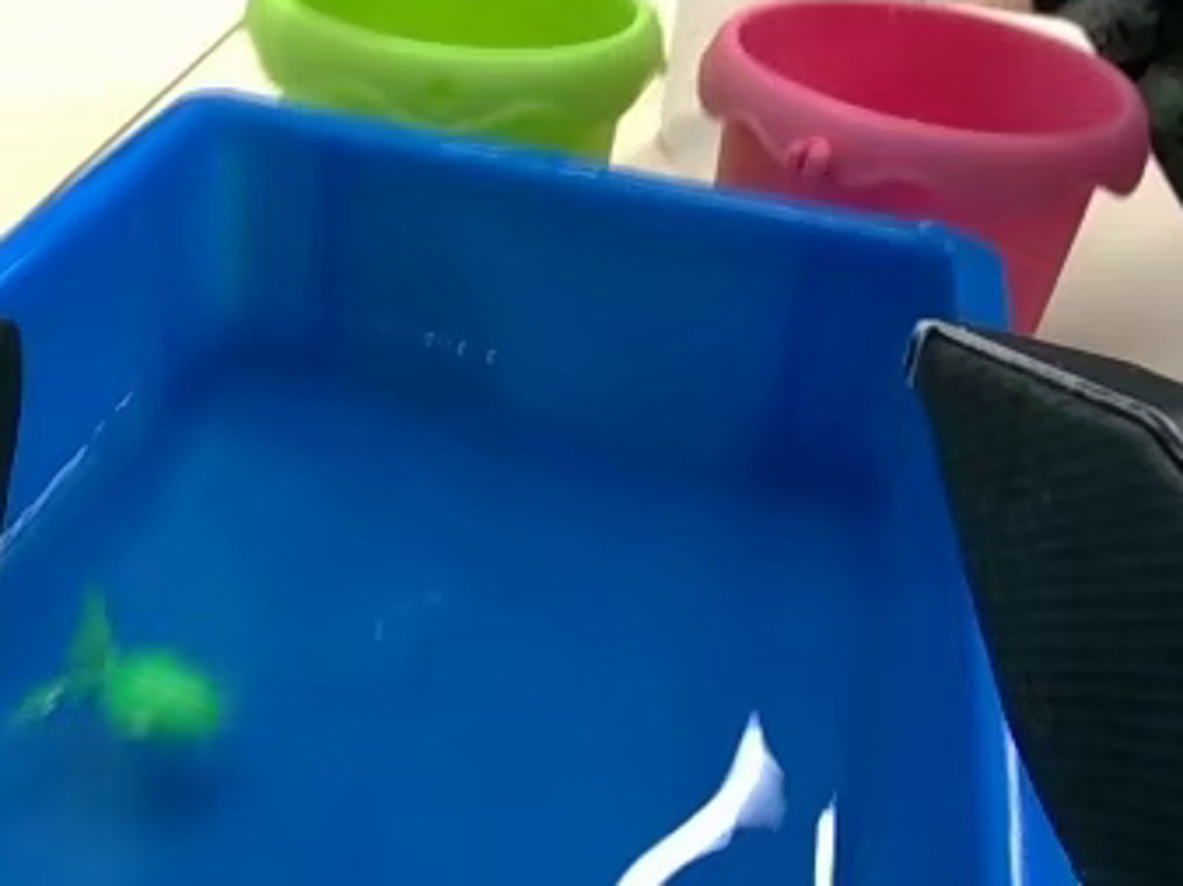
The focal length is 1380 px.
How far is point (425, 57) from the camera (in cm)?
35.2
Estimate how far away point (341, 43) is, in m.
0.359
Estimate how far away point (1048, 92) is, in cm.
40.2
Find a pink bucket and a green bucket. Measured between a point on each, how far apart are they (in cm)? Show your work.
Pink bucket: at (817, 117), depth ≈ 33.9 cm
Green bucket: at (460, 64), depth ≈ 34.9 cm
Gap in the image plane ≈ 8.9 cm
Depth gap = 34.9 − 33.9 = 1.0 cm
Distance = √(gap in the image plane² + depth gap²) = √(8.9² + 1.0²) = 9.0 cm
